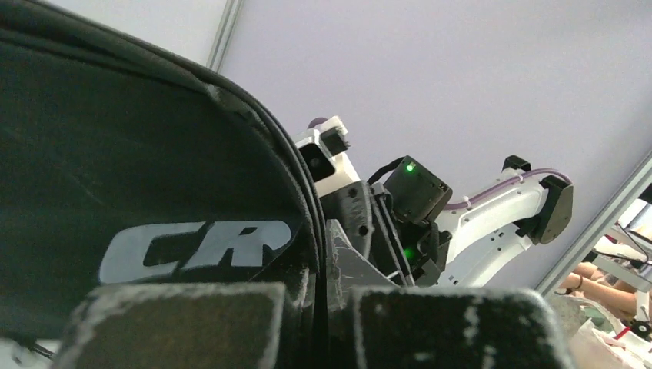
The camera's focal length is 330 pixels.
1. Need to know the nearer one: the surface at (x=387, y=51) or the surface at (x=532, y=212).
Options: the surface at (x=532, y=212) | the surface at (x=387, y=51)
the surface at (x=532, y=212)
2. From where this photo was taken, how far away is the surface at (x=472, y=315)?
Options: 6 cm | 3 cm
3 cm
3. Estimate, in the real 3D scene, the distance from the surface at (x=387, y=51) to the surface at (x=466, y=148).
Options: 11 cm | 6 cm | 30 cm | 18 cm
30 cm
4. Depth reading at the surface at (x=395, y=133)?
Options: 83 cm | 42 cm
83 cm
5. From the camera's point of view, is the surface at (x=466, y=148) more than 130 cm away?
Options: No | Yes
No
